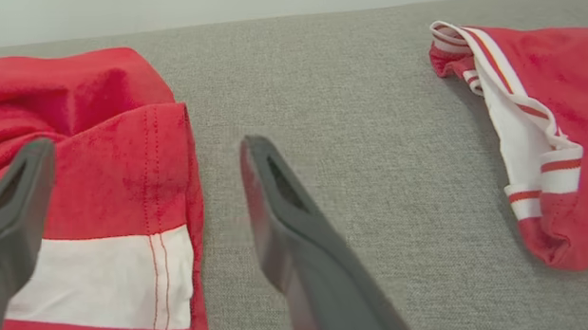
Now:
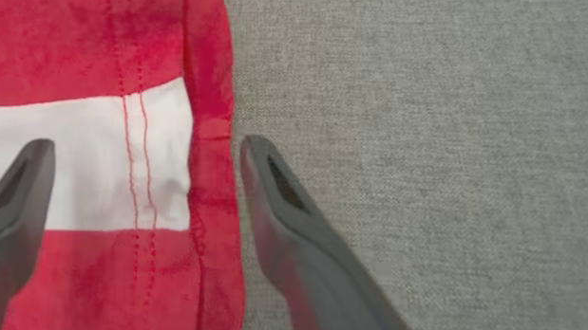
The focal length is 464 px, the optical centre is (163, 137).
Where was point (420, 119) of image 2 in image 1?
hidden
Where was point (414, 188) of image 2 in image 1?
hidden
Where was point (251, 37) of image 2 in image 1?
[208, 199]
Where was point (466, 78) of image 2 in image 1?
[349, 223]
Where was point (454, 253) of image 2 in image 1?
out of view
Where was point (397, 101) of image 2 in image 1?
hidden
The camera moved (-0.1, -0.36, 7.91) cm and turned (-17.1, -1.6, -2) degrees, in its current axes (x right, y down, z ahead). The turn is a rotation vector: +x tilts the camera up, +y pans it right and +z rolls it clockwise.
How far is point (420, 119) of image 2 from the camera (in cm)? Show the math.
Same point in image 1: hidden, so can't triangulate
Depth by eye ≈ 14.5 cm
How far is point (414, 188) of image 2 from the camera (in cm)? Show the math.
Same point in image 1: hidden, so can't triangulate
Depth by eye ≈ 13.4 cm
